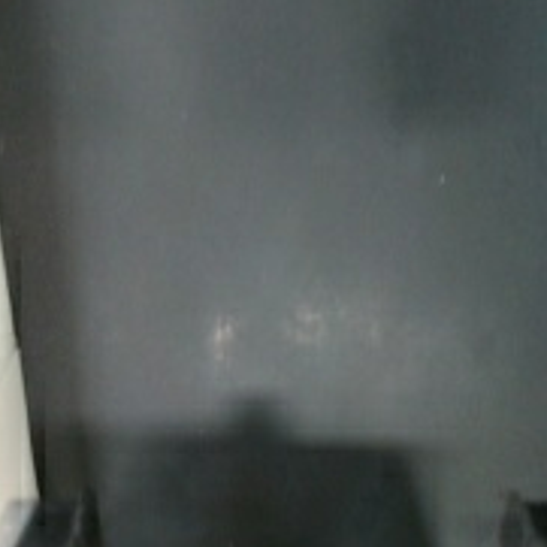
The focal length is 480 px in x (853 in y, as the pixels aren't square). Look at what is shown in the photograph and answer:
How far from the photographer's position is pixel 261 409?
0.431ft

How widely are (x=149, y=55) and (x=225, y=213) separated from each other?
0.03 m

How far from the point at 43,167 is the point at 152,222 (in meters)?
0.03

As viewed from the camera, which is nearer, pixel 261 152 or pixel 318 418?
pixel 261 152

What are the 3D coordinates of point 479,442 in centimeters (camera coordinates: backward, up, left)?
(-13.7, -2.7, -5.8)

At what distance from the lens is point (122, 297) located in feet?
0.39

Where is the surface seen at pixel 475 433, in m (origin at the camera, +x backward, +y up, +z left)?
(-0.136, -0.025, -0.057)

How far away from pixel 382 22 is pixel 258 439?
0.07 metres

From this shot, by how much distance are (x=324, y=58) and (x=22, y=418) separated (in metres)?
0.09

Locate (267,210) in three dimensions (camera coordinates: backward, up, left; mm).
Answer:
(-114, 9, 1)

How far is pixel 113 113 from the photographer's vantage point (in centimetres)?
10.7

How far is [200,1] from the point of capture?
0.10 meters

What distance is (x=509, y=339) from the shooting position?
12.7cm

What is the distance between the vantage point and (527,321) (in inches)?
4.95

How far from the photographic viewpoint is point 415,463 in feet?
0.45

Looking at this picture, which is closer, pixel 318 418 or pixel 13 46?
pixel 13 46

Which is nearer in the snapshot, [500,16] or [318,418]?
[500,16]

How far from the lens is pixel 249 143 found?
110 mm

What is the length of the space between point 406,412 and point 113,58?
0.09 metres

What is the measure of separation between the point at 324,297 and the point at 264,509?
44mm

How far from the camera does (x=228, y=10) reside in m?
0.10
